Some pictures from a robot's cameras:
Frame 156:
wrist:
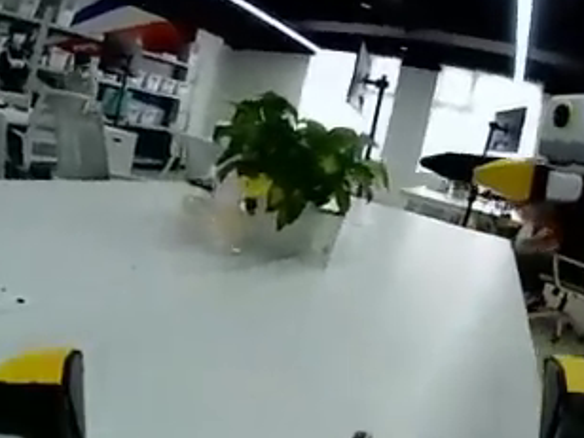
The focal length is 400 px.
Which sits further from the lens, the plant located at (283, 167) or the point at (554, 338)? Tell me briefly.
The point at (554, 338) is farther.

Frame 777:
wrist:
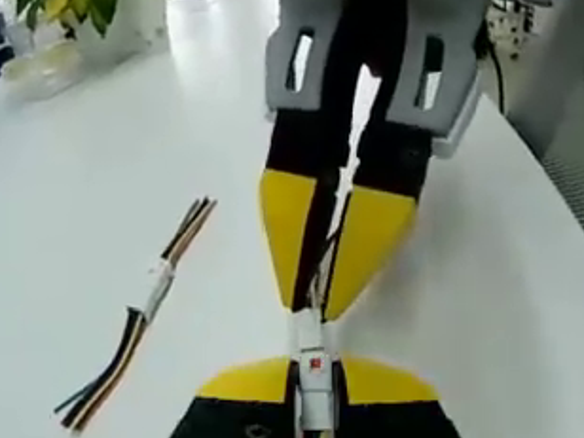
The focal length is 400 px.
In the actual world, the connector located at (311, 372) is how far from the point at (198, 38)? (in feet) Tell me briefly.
About 2.3 feet apart.

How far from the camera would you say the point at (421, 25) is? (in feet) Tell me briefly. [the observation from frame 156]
I'd estimate 14.6 feet.

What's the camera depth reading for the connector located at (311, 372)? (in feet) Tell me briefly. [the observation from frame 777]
Close to 0.4 feet.

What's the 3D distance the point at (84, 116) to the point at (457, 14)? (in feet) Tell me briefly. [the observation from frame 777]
The distance is about 1.5 feet.

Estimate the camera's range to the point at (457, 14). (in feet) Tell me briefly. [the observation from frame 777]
Close to 0.4 feet.

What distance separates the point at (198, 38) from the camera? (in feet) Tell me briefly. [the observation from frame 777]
Approximately 2.3 feet.

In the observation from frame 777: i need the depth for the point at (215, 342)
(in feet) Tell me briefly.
The point at (215, 342) sits about 0.6 feet away.

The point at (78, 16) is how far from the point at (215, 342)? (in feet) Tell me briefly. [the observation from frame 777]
About 2.0 feet, straight-line.

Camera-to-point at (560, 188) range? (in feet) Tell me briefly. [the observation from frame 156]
Around 0.9 feet.

